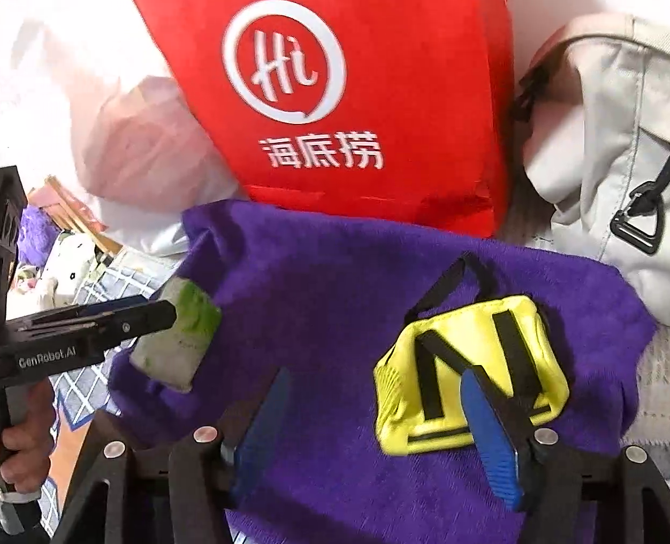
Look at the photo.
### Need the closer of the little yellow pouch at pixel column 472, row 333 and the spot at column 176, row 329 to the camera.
the little yellow pouch at pixel column 472, row 333

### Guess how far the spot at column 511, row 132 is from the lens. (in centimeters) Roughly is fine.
19 centimeters

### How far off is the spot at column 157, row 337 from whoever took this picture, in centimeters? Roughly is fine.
21 centimeters

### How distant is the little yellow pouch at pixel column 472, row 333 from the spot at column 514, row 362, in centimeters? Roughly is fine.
3 centimeters

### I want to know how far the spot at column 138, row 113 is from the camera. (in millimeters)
246 millimeters

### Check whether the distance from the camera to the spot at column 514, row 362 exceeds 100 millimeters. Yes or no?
yes

